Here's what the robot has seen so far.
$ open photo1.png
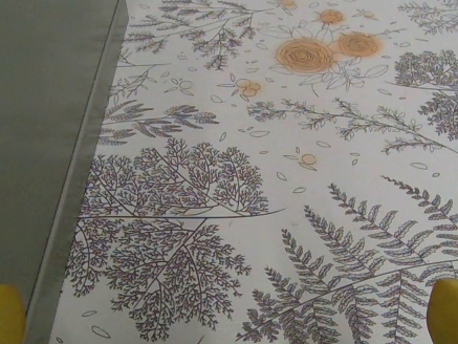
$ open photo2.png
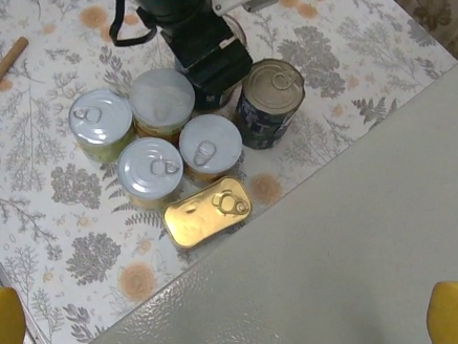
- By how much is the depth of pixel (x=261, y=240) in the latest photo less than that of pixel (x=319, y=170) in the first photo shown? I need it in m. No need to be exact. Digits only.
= 0.06
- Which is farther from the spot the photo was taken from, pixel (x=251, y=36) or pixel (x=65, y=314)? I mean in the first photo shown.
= pixel (x=251, y=36)
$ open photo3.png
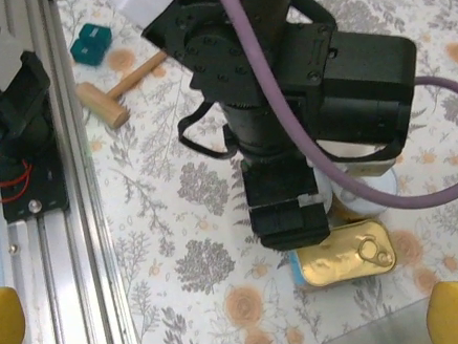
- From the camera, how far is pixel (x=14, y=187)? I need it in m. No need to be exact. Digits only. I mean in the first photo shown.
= 0.14
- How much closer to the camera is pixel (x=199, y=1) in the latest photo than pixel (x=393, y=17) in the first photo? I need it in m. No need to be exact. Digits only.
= 0.12
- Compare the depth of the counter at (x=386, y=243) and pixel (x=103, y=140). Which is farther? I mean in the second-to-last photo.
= pixel (x=103, y=140)
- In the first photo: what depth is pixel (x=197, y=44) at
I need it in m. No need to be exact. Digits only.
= 0.29
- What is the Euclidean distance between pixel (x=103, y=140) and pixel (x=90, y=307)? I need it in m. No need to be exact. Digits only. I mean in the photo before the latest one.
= 0.19
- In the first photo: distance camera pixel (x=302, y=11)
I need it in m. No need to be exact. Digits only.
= 0.32
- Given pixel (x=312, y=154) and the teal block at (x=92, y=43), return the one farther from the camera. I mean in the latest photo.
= teal block at (x=92, y=43)
